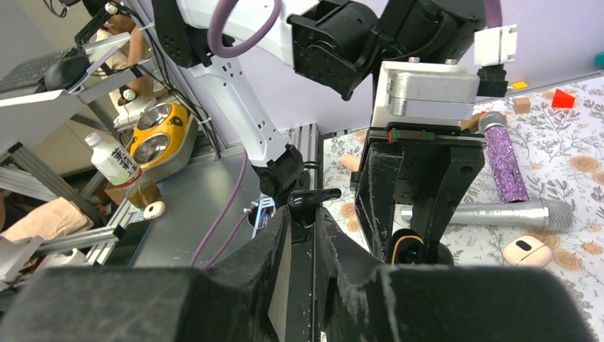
Depth of the spot at [71, 111] from the viewer? Reply in plain English. About 2280 millimeters.
Compute the norm of the vector from the spot at [225, 241] to the spot at [212, 192]. Reply in plain English. That's roughly 200 millimeters.
What's farther from the viewpoint: the spot at [113, 199] or the spot at [225, 241]? Reply in plain English. The spot at [113, 199] is the farther one.
What depth does the camera see the spot at [18, 35] at? Reply in plain English. 2007 millimeters or so.
Check whether the spot at [310, 137] lies at a greater depth than the spot at [76, 224]. Write 1 for yes and 0 for no. 0
